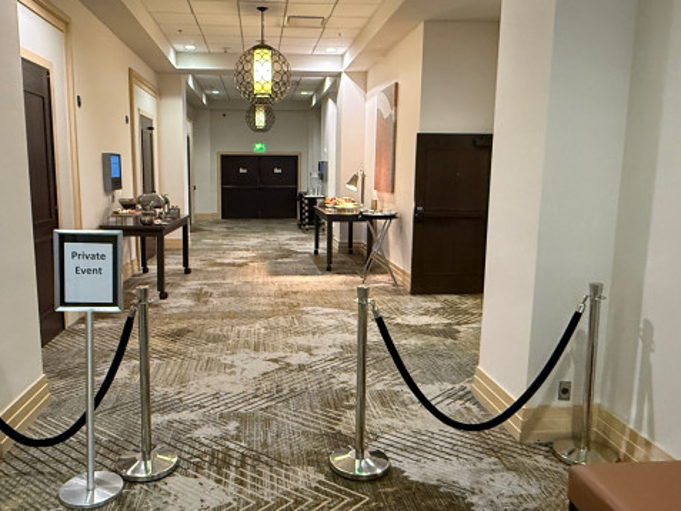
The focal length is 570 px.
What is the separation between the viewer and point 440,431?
3127 mm

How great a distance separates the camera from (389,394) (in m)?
3.62

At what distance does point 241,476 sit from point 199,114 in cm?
1423

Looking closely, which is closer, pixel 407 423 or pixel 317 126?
pixel 407 423

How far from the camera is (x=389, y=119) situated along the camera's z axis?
7540 mm

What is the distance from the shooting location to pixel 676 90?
260cm

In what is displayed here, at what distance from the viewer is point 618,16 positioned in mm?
2862

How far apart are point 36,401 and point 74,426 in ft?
2.45

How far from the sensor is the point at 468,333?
5.01 metres

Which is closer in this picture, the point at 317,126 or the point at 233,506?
the point at 233,506

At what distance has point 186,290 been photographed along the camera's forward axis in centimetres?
644

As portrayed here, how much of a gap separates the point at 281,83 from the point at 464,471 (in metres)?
4.88

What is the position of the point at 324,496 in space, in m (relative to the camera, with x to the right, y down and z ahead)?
(-0.07, 1.04, 2.46)

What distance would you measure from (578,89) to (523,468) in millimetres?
1852

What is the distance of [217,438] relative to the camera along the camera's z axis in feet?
9.65

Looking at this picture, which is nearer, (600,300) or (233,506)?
(233,506)

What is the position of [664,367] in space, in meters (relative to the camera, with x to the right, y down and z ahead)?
(1.43, 0.50, 2.63)

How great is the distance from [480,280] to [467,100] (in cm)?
200

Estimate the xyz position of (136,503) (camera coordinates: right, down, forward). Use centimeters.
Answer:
(-86, 105, 234)

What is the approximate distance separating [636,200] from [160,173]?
835cm

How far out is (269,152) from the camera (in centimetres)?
1598

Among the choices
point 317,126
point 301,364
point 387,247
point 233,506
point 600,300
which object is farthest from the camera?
point 317,126

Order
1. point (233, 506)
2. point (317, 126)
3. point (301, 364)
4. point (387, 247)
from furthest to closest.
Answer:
1. point (317, 126)
2. point (387, 247)
3. point (301, 364)
4. point (233, 506)
